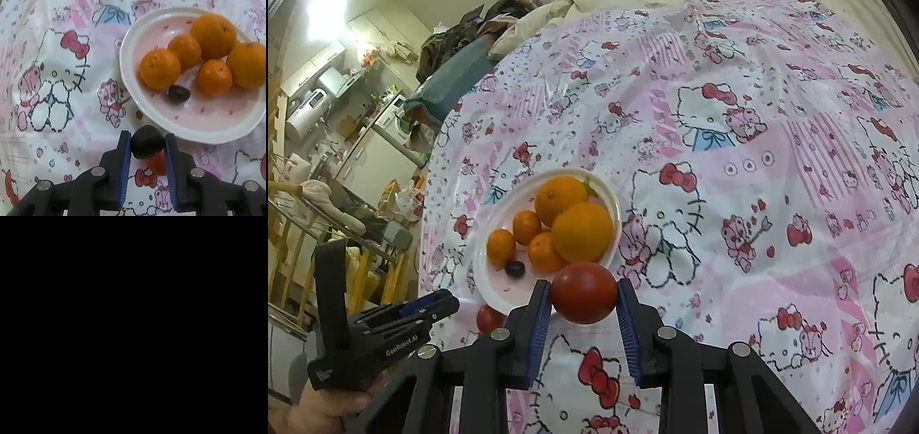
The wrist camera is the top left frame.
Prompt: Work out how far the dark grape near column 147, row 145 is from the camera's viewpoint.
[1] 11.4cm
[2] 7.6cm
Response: 1

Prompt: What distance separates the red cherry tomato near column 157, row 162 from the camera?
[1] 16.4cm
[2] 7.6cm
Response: 1

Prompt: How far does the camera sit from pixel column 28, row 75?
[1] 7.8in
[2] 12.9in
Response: 1

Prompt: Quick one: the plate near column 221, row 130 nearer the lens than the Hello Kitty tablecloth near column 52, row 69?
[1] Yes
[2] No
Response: 1

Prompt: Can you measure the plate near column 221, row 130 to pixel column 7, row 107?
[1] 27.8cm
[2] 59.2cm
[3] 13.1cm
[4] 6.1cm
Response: 1

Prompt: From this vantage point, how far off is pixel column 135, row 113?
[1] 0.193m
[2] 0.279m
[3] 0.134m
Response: 1

